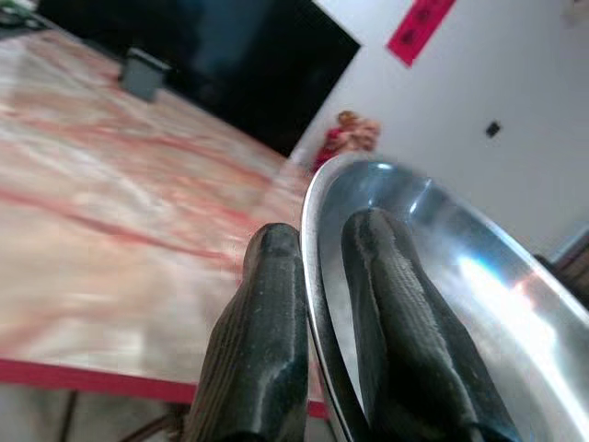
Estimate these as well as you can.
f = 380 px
what is distance of the plate at (479,285) to the camera
Measure in millimeters. Format: JSON
Answer:
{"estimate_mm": 201}
Length of the straight line joining point (215,209) and the plate at (479,285)? Measure in millimeters. Format: JSON
Answer:
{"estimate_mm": 334}
what is distance of point (505,335) to the camera
Measure in millimeters. Format: JSON
Answer:
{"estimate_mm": 190}
